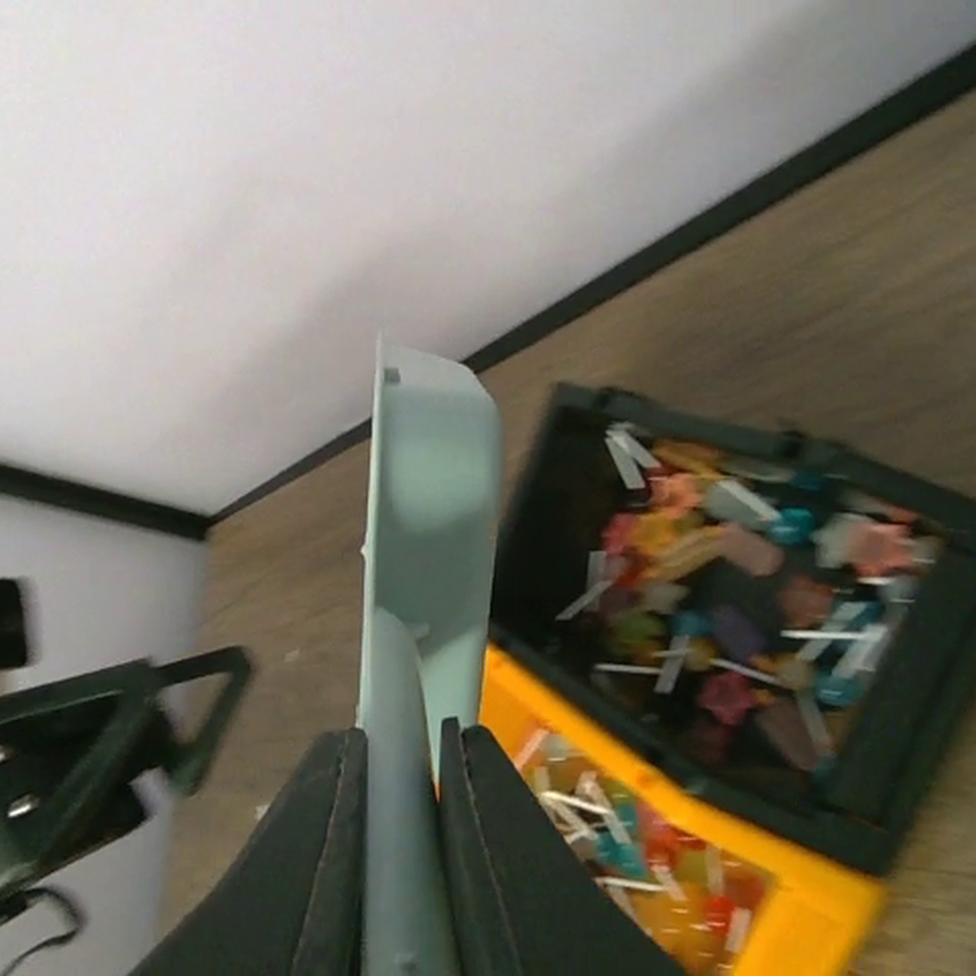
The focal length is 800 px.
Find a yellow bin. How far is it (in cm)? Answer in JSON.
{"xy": [820, 909], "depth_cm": 24.8}
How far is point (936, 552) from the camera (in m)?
0.247
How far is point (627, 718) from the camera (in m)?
0.280
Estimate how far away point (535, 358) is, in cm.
49.8
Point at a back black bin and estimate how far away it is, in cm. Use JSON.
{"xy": [814, 737], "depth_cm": 29.6}
